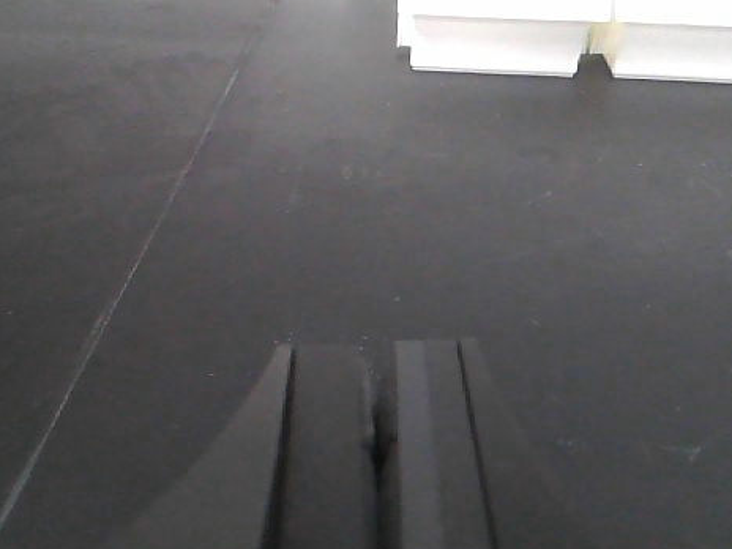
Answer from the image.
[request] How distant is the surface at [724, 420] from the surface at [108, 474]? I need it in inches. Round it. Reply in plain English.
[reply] A string stretched from the surface at [108, 474] to the surface at [724, 420] would measure 9 in.
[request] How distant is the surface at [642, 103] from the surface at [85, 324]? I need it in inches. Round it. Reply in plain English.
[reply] A string stretched from the surface at [85, 324] to the surface at [642, 103] would measure 16 in.
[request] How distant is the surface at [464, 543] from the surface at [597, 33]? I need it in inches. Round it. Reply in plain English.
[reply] A string stretched from the surface at [597, 33] to the surface at [464, 543] would measure 24 in.
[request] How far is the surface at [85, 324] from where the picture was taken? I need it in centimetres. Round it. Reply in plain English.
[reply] The camera is separated from the surface at [85, 324] by 35 cm.
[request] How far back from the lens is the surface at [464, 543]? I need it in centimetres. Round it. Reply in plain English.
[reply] The depth of the surface at [464, 543] is 8 cm.
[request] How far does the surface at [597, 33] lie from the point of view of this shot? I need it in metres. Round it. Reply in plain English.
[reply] From the viewpoint of this photo, the surface at [597, 33] is 0.61 m away.
